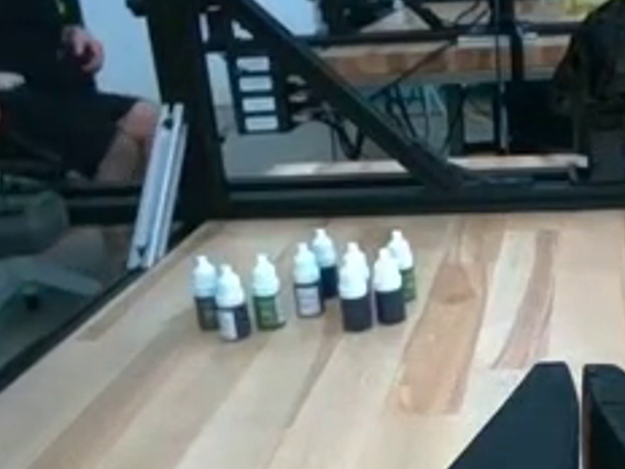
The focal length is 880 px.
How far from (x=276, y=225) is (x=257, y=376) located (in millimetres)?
286

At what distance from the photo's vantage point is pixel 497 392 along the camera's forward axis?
467 mm

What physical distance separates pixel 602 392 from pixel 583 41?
657 mm

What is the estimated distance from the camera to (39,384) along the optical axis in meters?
0.561

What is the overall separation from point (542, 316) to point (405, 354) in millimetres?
95

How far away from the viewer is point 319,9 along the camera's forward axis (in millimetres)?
2586

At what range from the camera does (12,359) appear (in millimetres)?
603

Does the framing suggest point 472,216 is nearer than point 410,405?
No

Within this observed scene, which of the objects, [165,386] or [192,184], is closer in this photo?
[165,386]

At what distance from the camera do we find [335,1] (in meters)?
2.561

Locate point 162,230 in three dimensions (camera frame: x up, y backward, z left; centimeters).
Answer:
(0.3, -76.8, 11.7)

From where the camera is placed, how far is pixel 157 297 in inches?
26.52

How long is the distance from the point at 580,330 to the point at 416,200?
0.283m

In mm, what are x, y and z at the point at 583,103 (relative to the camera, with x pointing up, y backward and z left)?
(109, -705, -224)

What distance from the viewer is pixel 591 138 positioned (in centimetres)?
72.2

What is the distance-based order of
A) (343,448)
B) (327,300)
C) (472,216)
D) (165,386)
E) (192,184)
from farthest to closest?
1. (192,184)
2. (472,216)
3. (327,300)
4. (165,386)
5. (343,448)

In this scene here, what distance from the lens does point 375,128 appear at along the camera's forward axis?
0.776 meters

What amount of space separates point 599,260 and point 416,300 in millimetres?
143

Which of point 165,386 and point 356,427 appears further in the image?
point 165,386

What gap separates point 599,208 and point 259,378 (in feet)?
1.186

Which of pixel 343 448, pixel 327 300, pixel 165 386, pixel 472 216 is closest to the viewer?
pixel 343 448

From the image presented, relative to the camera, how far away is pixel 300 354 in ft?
1.800

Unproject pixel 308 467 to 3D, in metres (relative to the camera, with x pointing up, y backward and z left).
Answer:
(-0.112, -0.429, 0.001)
